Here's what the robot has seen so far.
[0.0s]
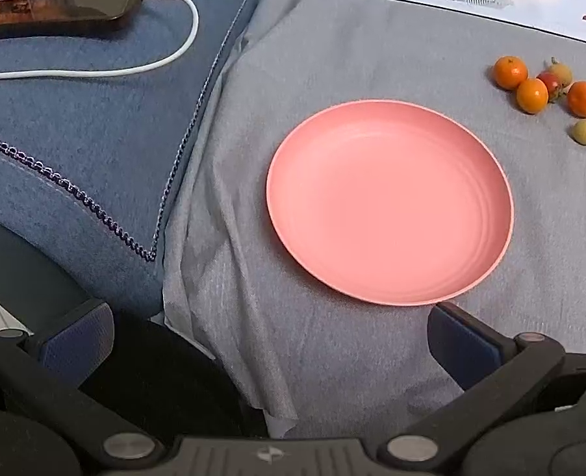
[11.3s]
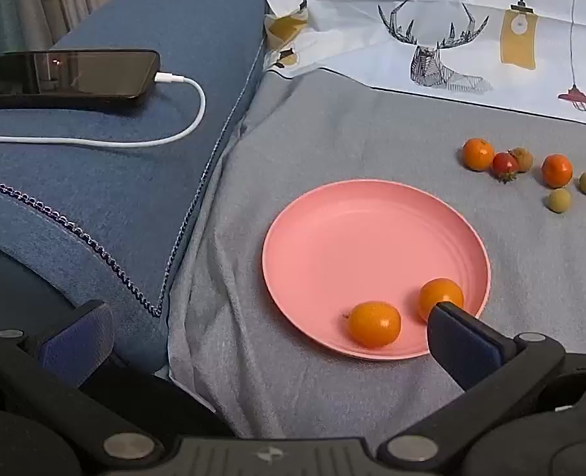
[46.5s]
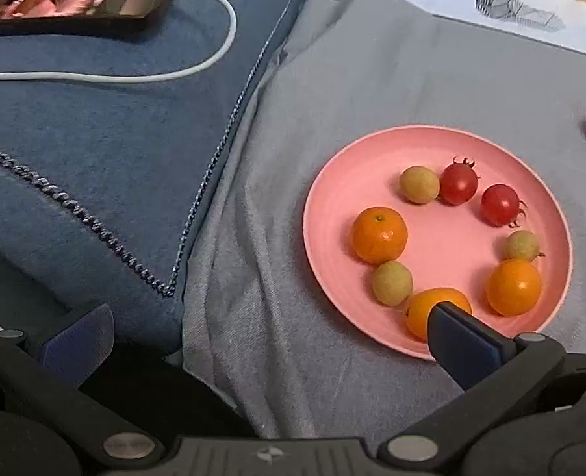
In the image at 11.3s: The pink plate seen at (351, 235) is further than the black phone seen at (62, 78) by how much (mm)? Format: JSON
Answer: {"estimate_mm": 114}
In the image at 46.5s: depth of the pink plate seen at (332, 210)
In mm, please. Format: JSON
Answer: {"estimate_mm": 354}
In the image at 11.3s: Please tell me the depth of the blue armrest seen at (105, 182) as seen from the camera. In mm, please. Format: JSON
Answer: {"estimate_mm": 313}
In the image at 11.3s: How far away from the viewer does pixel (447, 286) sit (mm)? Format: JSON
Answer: {"estimate_mm": 382}
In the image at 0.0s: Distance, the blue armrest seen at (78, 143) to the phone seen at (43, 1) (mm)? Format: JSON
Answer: {"estimate_mm": 126}
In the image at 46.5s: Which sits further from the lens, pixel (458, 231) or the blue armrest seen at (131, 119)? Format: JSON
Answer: {"estimate": "pixel (458, 231)"}
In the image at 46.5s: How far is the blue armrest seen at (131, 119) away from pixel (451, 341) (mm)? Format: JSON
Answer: {"estimate_mm": 203}
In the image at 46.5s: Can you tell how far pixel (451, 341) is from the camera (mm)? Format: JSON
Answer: {"estimate_mm": 127}
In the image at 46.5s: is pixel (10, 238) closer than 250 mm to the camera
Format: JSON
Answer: {"estimate": true}
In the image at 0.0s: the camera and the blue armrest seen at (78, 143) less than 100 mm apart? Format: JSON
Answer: {"estimate": false}
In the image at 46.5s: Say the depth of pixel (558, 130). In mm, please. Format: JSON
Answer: {"estimate_mm": 419}
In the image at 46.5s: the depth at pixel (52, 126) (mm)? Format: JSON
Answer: {"estimate_mm": 220}
